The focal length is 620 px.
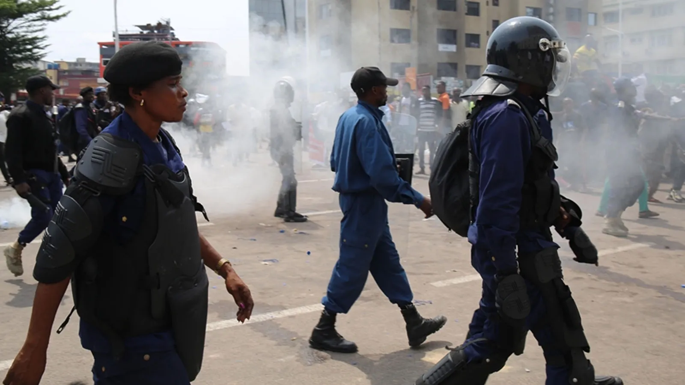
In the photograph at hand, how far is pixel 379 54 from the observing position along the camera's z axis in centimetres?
1305

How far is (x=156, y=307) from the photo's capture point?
1.86m

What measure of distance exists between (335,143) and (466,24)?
10.9 metres

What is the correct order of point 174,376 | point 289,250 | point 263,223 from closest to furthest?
point 174,376
point 289,250
point 263,223

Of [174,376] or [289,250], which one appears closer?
[174,376]

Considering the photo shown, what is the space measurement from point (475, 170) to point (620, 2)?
956 centimetres

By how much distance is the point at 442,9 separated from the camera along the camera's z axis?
17656 millimetres

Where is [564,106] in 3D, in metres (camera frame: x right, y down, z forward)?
(4.09, -1.58, 11.37)

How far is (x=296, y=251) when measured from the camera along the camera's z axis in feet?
21.7

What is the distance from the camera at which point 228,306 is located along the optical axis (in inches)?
186

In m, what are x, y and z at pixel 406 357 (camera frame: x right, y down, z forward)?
(0.39, 1.00, 3.76)

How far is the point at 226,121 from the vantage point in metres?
14.5

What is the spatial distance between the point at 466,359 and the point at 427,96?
1110cm

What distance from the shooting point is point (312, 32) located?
1290 cm

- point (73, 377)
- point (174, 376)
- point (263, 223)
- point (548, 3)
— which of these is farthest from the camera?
point (548, 3)

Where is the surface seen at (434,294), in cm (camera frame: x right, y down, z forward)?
(74, 82, 501)

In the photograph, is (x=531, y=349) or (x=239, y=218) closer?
(x=531, y=349)

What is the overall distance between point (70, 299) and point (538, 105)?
157 inches

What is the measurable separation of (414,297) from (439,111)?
29.2 ft

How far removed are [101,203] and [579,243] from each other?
1947 mm

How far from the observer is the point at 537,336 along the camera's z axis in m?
2.54

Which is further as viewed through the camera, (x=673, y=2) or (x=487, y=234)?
(x=673, y=2)

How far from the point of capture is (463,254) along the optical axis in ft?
20.9
